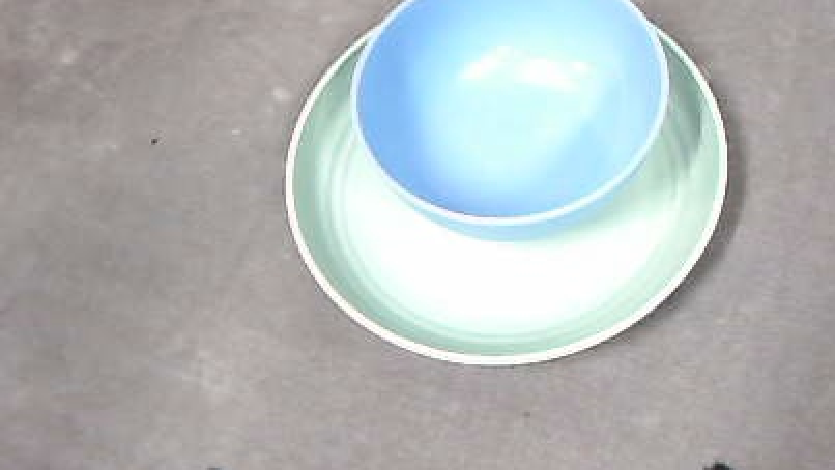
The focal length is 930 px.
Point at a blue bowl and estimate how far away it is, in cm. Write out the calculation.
Location: (510, 90)
Edge pixels: (391, 183), (630, 4)
Apparent span = √((630 - 391)² + (183 - 4)²) = 299 px
Real span ≈ 13.6 cm
Distance from the camera = focal length × real span / apparent span = 930 × 13.6 / 299 = 42.3 cm
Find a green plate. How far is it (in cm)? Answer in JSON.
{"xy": [444, 292], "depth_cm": 42.5}
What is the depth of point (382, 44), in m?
0.430
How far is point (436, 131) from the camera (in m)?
0.460
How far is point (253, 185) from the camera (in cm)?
46.5
